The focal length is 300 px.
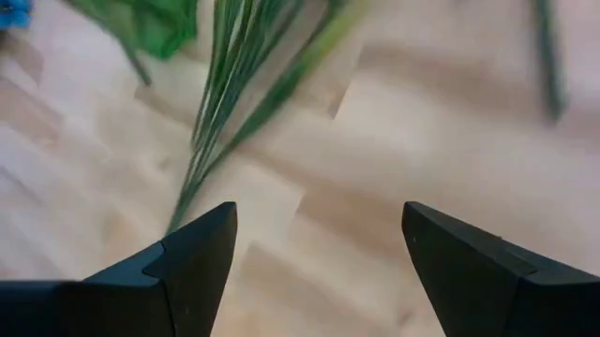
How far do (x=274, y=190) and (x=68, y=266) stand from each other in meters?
0.232

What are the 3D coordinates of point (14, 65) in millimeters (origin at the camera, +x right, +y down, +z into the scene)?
(-291, -102, 310)

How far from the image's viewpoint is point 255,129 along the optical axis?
0.184 meters

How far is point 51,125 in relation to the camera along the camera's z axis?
283 millimetres

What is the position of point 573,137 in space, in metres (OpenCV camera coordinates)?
(0.109, -0.011, 0.119)

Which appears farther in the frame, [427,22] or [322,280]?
[322,280]

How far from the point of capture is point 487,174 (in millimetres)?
132

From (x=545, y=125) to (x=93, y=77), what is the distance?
0.308m

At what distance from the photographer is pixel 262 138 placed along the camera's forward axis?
0.598 feet

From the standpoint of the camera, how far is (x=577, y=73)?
0.118 m

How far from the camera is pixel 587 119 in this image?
4.61 inches

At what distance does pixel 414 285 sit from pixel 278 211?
81 mm

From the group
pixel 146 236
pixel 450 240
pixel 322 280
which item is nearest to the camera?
pixel 450 240

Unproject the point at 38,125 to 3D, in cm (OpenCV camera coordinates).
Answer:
(-25.2, -3.8, 29.3)

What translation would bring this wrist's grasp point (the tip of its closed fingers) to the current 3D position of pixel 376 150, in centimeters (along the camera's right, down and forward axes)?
(2.9, -2.6, 4.4)

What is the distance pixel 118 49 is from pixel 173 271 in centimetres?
23.9

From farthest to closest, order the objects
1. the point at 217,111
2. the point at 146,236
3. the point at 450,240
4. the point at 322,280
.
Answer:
1. the point at 146,236
2. the point at 217,111
3. the point at 322,280
4. the point at 450,240

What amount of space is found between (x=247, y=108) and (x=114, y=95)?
13.0 cm

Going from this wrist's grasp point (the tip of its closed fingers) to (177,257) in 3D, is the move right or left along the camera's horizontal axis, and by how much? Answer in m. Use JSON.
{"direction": "left", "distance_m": 0.037}

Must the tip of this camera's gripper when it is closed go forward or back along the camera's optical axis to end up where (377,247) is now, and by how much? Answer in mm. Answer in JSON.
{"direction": "forward", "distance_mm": 45}

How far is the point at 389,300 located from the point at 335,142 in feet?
0.278

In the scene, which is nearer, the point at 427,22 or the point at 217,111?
the point at 427,22

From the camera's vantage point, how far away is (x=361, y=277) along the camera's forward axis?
0.520 feet

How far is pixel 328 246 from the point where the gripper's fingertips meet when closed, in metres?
0.063

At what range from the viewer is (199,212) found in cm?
20.5

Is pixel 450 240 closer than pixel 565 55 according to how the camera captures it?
Yes

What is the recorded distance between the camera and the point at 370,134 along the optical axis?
0.154m
